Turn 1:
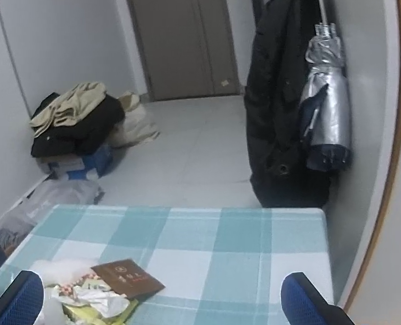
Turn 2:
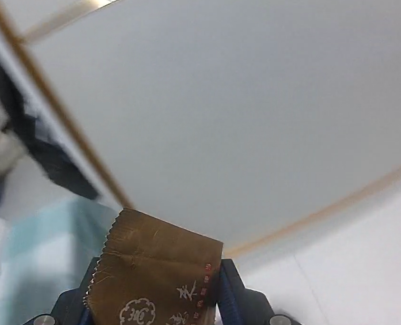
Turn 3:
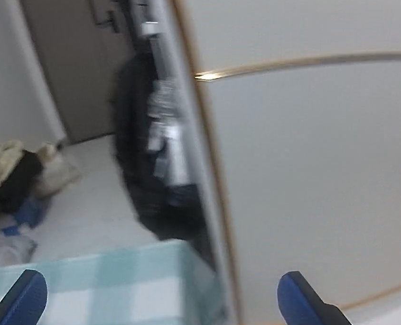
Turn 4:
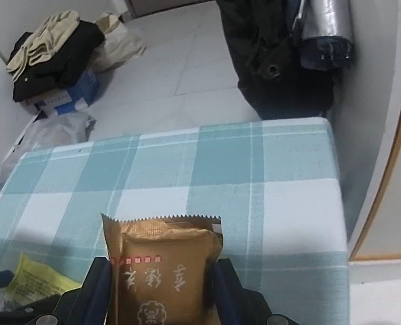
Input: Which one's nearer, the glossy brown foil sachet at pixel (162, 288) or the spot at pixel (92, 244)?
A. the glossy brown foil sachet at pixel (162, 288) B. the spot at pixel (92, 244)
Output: A
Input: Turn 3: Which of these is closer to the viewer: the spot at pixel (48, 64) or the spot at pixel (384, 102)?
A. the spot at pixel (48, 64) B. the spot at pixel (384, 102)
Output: B
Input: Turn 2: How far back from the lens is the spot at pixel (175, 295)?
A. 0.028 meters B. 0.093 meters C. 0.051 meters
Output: B
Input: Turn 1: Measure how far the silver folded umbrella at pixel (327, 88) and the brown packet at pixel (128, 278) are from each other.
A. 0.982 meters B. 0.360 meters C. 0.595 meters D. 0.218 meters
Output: B
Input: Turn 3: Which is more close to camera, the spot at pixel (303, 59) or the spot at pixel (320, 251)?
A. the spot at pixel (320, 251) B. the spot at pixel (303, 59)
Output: B
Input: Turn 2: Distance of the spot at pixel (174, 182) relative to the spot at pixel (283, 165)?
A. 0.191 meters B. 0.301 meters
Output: A
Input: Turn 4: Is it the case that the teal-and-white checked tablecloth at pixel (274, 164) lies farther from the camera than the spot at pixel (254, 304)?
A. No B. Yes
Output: B
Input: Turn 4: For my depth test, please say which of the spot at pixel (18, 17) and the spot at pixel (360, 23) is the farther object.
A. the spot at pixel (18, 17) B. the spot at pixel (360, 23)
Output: A
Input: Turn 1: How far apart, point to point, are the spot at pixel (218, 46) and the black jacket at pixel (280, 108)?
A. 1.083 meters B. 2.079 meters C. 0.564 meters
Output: B
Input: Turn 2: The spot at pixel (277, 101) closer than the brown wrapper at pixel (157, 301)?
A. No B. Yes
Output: A
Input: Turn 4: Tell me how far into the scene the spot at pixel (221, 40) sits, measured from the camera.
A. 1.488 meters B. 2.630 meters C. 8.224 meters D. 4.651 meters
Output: A
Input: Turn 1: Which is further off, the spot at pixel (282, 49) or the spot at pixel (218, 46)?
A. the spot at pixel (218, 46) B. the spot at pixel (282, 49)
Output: A
